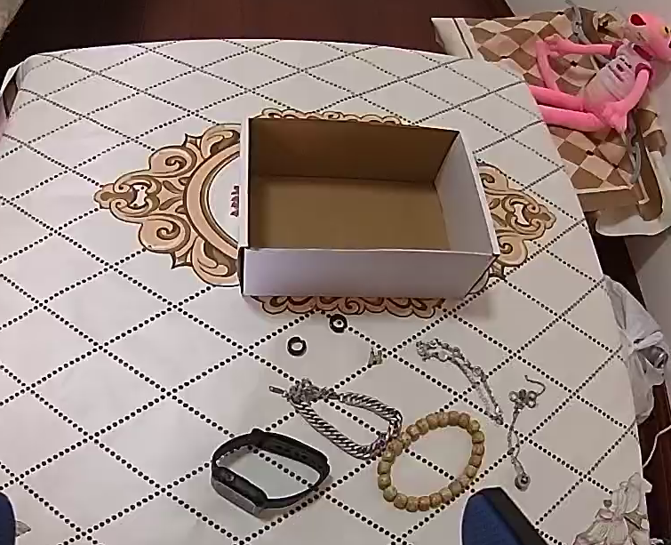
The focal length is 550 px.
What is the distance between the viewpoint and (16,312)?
367 mm

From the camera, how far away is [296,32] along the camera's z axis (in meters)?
1.284

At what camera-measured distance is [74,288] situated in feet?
1.265

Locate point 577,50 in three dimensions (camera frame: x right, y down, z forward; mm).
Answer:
(484, -435, 931)

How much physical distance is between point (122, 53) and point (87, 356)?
0.347 m

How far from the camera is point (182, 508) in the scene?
1.060ft

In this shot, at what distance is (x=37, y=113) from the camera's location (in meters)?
0.468

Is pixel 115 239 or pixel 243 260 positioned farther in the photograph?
pixel 115 239

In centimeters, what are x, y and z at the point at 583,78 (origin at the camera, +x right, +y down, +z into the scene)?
(50.8, -39.2, 97.0)

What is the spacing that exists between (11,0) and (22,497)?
68.7 centimetres

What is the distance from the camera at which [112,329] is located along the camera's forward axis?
14.78 inches

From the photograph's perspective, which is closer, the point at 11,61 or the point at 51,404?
the point at 51,404

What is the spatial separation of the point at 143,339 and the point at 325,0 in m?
1.290

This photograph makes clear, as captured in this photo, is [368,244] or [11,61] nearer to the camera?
[368,244]

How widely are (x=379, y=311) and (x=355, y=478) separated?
12.9cm

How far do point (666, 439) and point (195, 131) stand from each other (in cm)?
91.0

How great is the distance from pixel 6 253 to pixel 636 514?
56.6 cm

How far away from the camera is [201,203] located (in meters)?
0.442

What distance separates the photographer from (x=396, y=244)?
44.9cm

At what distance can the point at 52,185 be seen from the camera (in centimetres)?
42.9

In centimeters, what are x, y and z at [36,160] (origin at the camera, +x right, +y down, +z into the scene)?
(-26.8, -11.0, 44.0)

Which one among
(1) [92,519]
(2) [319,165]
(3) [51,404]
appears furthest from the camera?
(2) [319,165]

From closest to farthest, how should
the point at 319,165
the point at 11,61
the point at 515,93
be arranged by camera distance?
the point at 319,165 → the point at 515,93 → the point at 11,61
